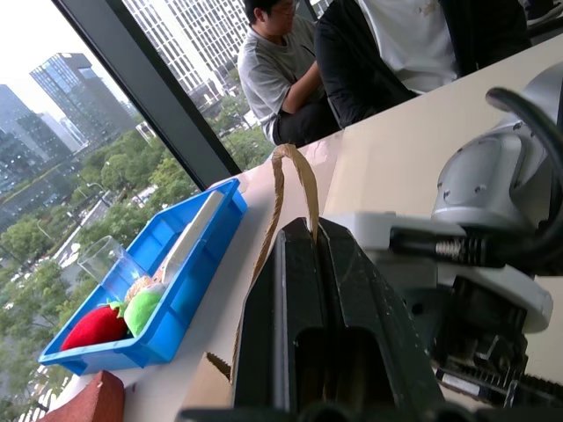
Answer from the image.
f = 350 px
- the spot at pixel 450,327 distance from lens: 6 in
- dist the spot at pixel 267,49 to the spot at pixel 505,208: 41 in
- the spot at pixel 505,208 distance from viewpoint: 6 in
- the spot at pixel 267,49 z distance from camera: 42 in
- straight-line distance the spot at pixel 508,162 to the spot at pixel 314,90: 37 in
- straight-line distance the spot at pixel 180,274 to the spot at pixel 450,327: 15 in
